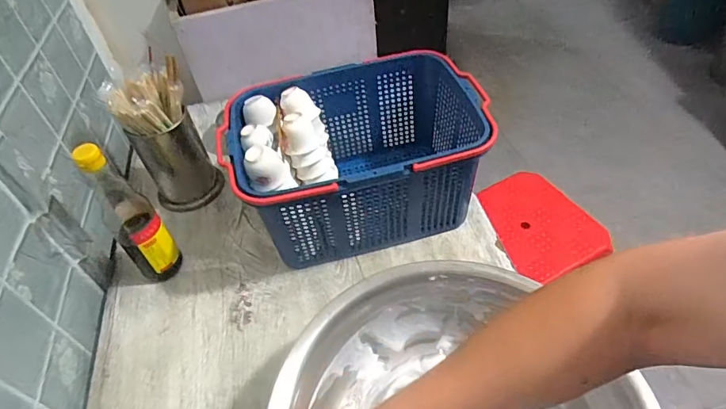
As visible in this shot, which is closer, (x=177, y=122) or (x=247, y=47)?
(x=177, y=122)

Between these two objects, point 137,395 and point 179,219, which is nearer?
point 137,395

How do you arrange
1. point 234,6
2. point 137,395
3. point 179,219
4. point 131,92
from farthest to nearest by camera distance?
point 234,6
point 179,219
point 131,92
point 137,395

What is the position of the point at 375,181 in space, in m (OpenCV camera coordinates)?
(0.015, -0.029, 0.561)

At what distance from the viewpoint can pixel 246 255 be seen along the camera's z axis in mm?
714

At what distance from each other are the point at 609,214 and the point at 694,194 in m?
0.31

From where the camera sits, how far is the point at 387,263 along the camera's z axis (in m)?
0.68

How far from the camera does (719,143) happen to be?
5.654ft

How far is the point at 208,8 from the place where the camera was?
35.19 inches

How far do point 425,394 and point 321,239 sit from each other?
0.34 metres

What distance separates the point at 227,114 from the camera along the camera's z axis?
64.5cm

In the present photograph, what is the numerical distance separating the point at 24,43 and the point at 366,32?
62.3 centimetres

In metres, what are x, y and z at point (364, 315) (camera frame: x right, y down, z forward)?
(0.001, 0.128, 0.530)

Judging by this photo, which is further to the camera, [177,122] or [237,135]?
[177,122]

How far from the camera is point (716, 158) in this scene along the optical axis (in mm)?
1710

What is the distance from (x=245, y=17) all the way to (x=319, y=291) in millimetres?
586

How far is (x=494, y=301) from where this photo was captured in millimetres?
540

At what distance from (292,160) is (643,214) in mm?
1513

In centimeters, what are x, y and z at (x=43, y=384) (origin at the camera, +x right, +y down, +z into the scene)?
(-37.1, 20.9, 53.1)

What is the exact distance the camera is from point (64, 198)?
0.66 m

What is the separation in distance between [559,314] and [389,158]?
0.55 meters

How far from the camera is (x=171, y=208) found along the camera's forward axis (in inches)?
31.49

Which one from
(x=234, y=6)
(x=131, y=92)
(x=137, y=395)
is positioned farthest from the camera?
(x=234, y=6)
